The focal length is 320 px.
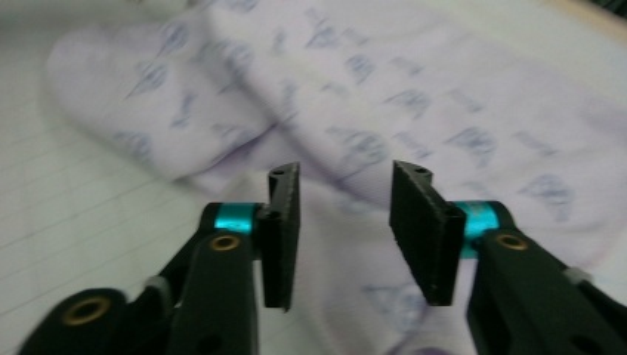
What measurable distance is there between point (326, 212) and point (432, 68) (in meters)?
0.152

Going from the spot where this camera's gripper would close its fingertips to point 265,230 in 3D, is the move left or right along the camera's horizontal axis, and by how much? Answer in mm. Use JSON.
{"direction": "left", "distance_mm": 20}

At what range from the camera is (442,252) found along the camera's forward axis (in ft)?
0.251

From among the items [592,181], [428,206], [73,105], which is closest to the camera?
[428,206]

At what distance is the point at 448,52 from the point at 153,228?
253mm

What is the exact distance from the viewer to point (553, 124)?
8.73 inches

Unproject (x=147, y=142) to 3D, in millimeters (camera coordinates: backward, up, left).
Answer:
(-213, 24, 110)

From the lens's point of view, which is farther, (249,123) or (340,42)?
(340,42)

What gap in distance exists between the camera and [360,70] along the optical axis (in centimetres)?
24.9

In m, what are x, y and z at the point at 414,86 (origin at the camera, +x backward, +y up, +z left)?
(-0.240, 0.069, -0.077)

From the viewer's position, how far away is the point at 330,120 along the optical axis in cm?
22.2

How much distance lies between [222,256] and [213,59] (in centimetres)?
23.2

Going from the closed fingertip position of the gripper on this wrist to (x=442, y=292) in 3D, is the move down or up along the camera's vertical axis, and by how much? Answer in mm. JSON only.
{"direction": "down", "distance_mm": 20}

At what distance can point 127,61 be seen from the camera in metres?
0.260

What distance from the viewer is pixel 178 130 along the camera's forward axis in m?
0.218

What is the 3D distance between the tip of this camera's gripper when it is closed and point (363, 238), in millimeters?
70

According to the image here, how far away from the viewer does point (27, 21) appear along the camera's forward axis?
292mm

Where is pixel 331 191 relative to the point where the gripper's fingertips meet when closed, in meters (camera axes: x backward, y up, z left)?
(-0.079, 0.000, -0.003)

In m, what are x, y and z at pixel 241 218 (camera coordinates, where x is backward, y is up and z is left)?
(-0.080, -0.010, 0.018)

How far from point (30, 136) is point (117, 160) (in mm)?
71

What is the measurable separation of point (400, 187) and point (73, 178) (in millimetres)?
201

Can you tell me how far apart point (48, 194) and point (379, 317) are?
0.204 metres

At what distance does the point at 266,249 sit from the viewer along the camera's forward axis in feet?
0.251

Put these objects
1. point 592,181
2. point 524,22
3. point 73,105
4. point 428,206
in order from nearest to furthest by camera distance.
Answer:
point 428,206 → point 592,181 → point 73,105 → point 524,22

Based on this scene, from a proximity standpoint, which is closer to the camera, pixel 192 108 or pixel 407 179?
pixel 407 179

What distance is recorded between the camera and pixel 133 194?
192mm

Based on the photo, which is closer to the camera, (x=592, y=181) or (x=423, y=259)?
(x=423, y=259)
